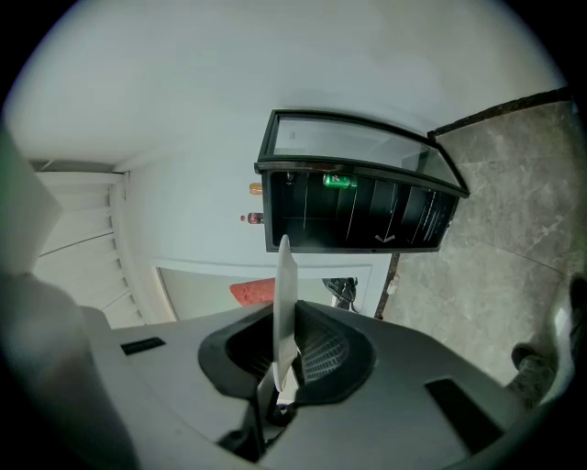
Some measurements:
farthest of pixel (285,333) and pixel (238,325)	Pixel (285,333).
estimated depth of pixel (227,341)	0.042 m.
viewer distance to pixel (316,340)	0.063 m.
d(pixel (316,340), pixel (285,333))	0.021 m.
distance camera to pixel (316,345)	0.062 m.
